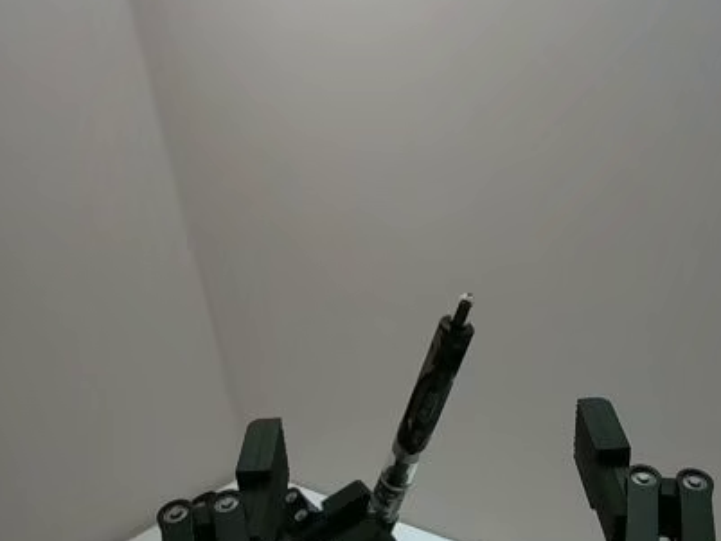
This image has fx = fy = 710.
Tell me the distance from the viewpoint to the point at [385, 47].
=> 62.6 centimetres
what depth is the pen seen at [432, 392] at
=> 23.6 centimetres
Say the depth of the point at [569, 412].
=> 60.0 centimetres
